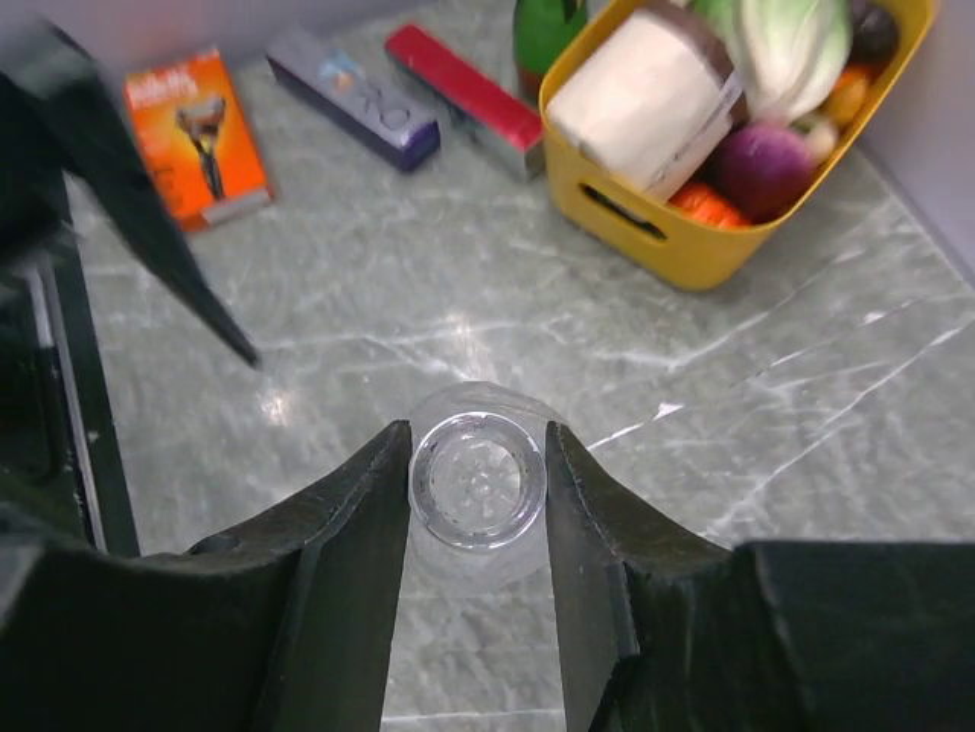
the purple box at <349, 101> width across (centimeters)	5.4
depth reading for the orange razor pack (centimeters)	56.4
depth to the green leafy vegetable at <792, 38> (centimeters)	41.3
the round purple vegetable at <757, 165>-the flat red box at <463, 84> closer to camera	round purple vegetable
